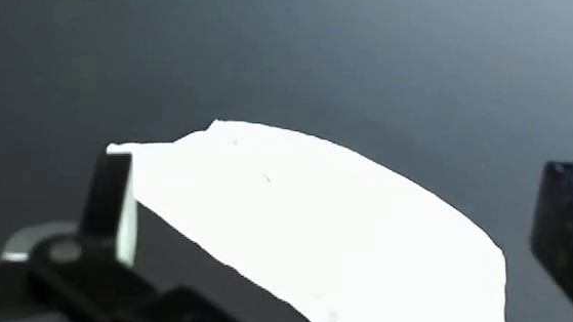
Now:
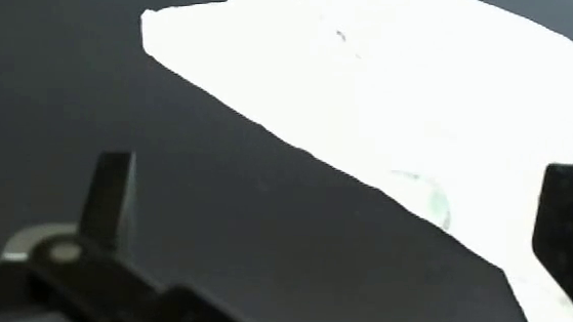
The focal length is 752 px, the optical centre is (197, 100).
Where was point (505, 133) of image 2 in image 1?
[388, 266]
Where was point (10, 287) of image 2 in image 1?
on the gripper
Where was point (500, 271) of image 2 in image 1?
out of view
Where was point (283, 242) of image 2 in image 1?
out of view
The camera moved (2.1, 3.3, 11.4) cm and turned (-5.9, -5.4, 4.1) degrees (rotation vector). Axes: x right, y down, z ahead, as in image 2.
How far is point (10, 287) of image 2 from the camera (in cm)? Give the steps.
Same point in image 1: it moves with the camera, so can't triangulate
Estimated depth ~ 11.3 cm
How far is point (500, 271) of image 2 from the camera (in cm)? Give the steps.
Same point in image 1: out of view, so can't triangulate
Estimated depth ~ 45.3 cm
